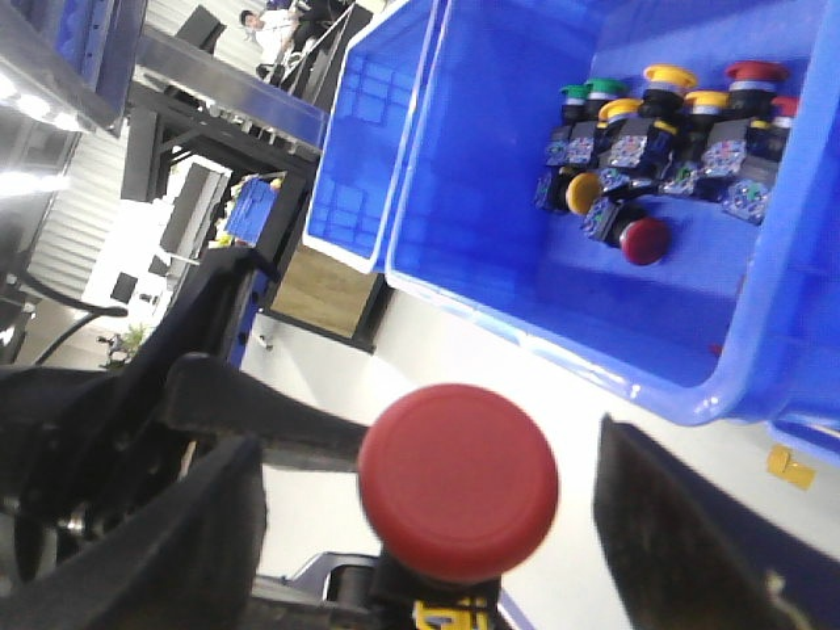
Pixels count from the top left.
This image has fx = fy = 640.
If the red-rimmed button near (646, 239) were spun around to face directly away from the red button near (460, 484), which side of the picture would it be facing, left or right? right
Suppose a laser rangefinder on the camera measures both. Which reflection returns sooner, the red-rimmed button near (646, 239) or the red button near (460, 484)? the red button
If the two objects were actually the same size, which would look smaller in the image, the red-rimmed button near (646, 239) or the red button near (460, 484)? the red-rimmed button
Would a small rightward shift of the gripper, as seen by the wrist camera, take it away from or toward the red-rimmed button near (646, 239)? toward
